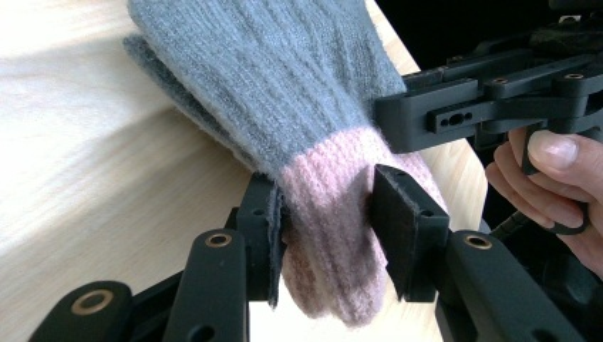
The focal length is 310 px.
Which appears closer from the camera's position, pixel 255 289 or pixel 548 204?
pixel 255 289

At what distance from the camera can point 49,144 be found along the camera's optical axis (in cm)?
10.8

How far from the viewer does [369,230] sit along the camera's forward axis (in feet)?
0.315

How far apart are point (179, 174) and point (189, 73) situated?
0.206 feet

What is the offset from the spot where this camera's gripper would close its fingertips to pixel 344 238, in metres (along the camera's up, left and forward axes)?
(-0.012, -0.003, -0.024)

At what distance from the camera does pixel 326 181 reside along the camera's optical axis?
0.291 ft

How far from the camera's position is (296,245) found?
0.089 metres

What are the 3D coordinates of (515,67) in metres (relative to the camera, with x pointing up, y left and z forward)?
(0.052, -0.107, 0.153)

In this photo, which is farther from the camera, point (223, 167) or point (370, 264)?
point (223, 167)

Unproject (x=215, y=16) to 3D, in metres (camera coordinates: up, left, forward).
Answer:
(0.047, 0.026, 0.094)

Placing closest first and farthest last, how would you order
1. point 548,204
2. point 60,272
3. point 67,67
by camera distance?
point 60,272 → point 67,67 → point 548,204

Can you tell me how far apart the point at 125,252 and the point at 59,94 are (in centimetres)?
6.5

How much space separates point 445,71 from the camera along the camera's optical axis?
150 millimetres

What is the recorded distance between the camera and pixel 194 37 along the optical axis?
8.6cm

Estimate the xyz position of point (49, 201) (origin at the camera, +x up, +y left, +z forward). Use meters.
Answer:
(-0.010, 0.085, 0.103)

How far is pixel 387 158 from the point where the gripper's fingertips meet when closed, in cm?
3.0

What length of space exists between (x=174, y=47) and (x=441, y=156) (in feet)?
0.873

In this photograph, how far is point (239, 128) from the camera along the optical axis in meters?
0.086

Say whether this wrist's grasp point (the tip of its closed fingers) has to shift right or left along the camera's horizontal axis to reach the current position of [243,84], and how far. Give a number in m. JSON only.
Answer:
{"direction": "left", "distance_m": 0.026}

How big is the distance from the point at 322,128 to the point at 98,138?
88 mm

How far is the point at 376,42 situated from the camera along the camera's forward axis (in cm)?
13.9

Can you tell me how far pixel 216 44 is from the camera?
0.089 metres

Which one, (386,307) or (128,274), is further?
(386,307)

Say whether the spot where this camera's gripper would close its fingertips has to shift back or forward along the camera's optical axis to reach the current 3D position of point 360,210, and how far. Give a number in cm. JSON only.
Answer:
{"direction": "back", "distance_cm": 1.9}

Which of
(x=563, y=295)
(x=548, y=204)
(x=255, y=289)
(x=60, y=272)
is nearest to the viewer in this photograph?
(x=255, y=289)

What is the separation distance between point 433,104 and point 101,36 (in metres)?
0.142

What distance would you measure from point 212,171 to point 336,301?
0.084 m
